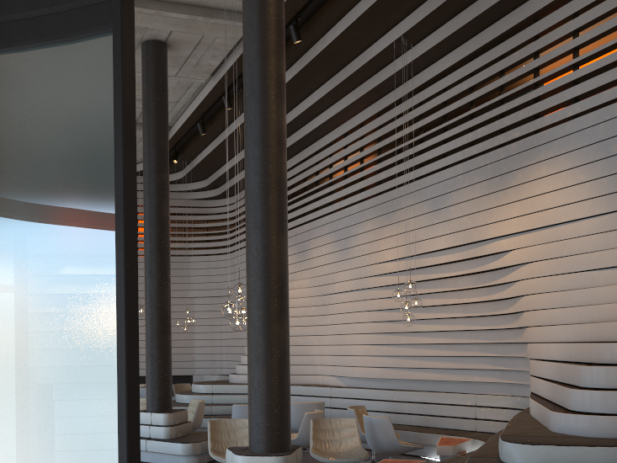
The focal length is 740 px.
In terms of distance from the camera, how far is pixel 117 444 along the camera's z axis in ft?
5.48

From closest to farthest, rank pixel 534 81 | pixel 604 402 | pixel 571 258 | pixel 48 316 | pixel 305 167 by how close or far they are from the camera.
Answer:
pixel 48 316 → pixel 604 402 → pixel 571 258 → pixel 534 81 → pixel 305 167

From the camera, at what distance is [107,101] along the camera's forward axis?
1.80 m

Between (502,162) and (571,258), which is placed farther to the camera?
(502,162)

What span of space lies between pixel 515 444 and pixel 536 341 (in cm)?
307

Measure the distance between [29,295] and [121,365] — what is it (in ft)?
1.10

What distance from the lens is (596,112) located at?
784 cm

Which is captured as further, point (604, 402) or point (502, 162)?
point (502, 162)

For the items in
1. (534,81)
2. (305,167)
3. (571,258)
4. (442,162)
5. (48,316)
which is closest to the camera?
(48,316)

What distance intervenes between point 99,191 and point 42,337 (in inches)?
15.2

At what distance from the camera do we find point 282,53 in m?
6.77

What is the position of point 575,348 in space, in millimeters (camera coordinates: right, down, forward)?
(2432, 1071, 6884)

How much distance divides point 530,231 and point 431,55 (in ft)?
9.81

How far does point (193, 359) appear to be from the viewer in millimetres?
18435

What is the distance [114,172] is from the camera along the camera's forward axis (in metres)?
1.73

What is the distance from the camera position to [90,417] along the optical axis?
67.2 inches

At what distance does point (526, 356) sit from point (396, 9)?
4550 mm

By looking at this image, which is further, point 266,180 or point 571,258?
point 571,258

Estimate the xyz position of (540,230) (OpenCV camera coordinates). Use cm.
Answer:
(254, 1, 845)

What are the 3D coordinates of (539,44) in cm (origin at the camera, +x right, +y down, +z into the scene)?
(253, -203, 877)

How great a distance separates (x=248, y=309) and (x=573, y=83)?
14.2ft

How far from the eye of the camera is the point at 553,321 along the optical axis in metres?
7.95

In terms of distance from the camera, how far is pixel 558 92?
8.55 meters
